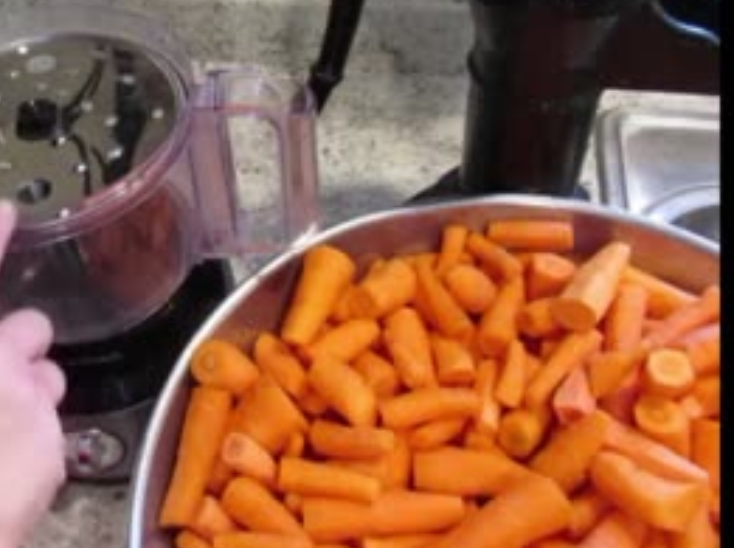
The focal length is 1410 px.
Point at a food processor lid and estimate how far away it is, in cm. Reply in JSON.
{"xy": [35, 127], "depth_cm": 76.9}
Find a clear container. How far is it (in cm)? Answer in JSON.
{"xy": [88, 158], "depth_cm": 76.2}
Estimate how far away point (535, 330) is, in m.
0.78
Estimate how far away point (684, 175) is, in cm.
95.8
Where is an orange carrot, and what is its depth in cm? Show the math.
Pixel: (195, 453)
Opposite edges: (172, 526), (215, 389)
Size in pixels = sqrt((215 - 172)^2 + (526 - 389)^2) = 144 px
True size ≈ 7.6 cm
Depth = focal length * true size / size in pixels = 1410 * 7.6 / 144 = 74.4 cm
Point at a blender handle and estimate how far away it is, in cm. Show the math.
Pixel: (223, 161)
Opposite edges: (251, 66), (254, 254)
Size in pixels = sqrt((254 - 251)^2 + (254 - 66)^2) = 188 px
True size ≈ 10.7 cm
Depth = focal length * true size / size in pixels = 1410 * 10.7 / 188 = 80.2 cm
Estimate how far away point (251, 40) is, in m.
1.04
